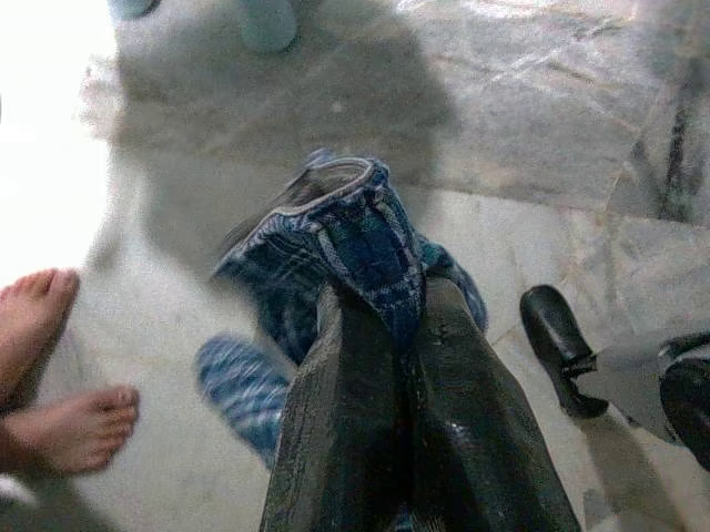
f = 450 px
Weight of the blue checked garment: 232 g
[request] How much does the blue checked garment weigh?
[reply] 232 g
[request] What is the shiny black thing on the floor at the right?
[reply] It is a shoe on someone's foot.
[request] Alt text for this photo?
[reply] A dark two-jawed gripper holds up a blue checked garment above a pale stone floor, with people's feet on either side.
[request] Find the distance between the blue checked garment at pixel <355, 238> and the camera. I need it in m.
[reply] 0.070 m
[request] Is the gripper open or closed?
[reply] Closed, pinching some fabric
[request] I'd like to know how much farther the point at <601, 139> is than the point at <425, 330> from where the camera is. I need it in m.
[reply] 0.598 m
